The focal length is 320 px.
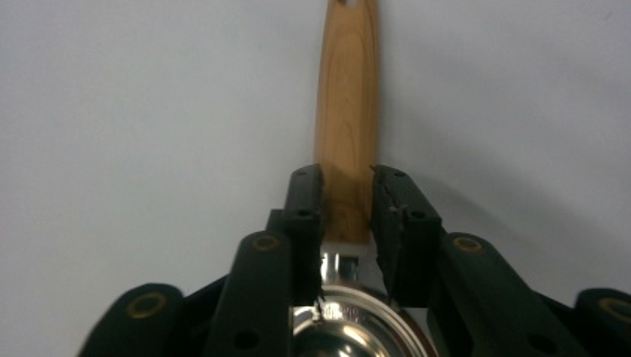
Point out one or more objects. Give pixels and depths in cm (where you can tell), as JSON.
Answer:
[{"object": "wooden handle", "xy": [347, 112], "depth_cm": 10.3}, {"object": "shiny bowl", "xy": [338, 330]}]

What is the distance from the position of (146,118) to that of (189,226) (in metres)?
0.055

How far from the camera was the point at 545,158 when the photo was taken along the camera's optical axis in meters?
0.120

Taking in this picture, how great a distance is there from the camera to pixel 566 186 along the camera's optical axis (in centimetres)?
11.8

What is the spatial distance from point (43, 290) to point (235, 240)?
0.307 ft

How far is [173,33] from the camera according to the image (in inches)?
5.96

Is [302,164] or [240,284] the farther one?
[302,164]

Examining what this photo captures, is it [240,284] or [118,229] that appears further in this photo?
[118,229]

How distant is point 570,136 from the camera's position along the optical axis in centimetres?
12.0

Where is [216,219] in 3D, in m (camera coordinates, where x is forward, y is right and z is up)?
(0.137, -0.041, -0.017)

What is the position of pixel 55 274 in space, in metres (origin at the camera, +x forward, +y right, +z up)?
(0.145, -0.117, -0.043)

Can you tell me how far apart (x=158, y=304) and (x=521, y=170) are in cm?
12.7

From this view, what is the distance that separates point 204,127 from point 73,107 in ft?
0.228

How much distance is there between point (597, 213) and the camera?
116mm

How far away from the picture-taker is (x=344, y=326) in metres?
0.093

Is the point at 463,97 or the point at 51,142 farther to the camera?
the point at 51,142

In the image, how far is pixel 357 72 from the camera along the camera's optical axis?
0.105 m

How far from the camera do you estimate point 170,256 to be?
138 mm
